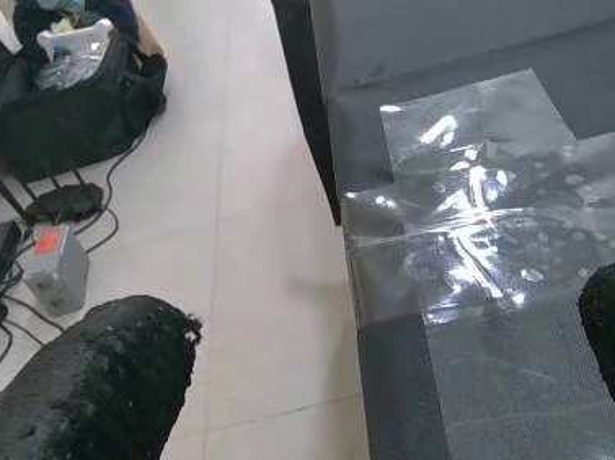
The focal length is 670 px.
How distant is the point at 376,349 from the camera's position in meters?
0.169

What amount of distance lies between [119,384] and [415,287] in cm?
11.4

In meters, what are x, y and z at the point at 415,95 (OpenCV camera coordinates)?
(0.041, -0.051, 0.260)

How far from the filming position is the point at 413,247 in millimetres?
192

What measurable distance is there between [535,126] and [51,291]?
135.4cm

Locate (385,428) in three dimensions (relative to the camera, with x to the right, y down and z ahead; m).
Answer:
(0.017, 0.046, 0.151)

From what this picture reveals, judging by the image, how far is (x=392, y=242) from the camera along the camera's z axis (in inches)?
7.75

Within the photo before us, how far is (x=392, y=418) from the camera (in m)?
0.151

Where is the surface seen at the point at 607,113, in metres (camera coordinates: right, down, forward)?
(0.096, -0.037, 0.212)

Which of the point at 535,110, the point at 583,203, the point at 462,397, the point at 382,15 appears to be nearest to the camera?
the point at 462,397

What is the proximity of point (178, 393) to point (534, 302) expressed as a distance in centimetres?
10.0

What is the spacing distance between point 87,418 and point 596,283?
2.85 inches

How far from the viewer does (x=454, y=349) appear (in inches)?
6.27

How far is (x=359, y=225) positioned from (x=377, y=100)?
7.7 cm

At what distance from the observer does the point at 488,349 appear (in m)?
0.156

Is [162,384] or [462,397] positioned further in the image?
[462,397]

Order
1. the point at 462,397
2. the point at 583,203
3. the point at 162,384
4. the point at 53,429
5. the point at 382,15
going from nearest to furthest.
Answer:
the point at 53,429
the point at 162,384
the point at 462,397
the point at 583,203
the point at 382,15

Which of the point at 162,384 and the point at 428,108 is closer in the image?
the point at 162,384

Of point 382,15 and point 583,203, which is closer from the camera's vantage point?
point 583,203

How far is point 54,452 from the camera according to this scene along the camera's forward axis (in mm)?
64

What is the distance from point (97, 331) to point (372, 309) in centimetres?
10.7

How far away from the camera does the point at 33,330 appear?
144.3 cm

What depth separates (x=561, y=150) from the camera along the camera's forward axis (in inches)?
8.05
